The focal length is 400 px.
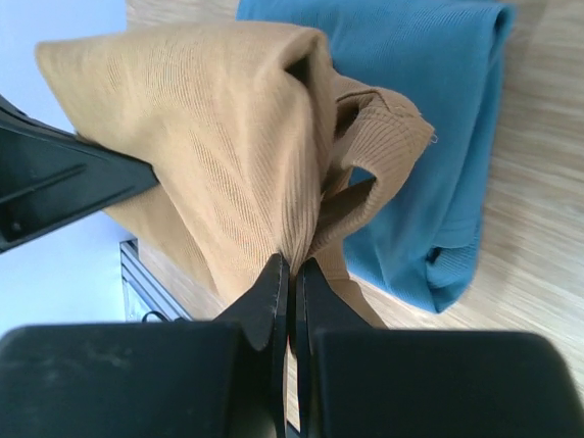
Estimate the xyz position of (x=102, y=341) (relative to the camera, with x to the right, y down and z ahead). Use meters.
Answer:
(-0.016, 0.010, 0.034)

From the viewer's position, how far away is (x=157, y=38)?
0.16 m

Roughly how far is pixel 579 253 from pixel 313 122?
0.519 ft

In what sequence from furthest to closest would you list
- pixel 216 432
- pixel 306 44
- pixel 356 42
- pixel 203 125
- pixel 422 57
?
pixel 356 42 → pixel 422 57 → pixel 203 125 → pixel 306 44 → pixel 216 432

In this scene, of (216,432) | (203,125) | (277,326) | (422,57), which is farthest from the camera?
(422,57)

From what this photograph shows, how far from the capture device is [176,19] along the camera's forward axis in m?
0.41

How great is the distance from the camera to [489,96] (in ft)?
0.61

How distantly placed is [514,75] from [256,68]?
143 millimetres

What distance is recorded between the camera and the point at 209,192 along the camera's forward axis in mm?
173

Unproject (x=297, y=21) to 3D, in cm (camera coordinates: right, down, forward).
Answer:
(0.3, -12.1, 24.3)

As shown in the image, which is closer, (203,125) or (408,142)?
(408,142)

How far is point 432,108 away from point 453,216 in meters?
0.06

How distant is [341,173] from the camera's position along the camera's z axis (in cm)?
12.5

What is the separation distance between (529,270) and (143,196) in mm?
216

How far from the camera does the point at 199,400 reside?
0.03m

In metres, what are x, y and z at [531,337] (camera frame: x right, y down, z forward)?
(0.021, 0.010, 0.034)

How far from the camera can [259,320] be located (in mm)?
84

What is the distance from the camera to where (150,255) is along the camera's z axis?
62.3cm

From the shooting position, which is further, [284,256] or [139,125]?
[139,125]

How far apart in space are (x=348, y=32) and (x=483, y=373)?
216mm

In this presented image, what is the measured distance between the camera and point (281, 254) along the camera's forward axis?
0.14 metres

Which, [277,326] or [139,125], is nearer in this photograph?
[277,326]

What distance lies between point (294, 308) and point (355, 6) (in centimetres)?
18.1
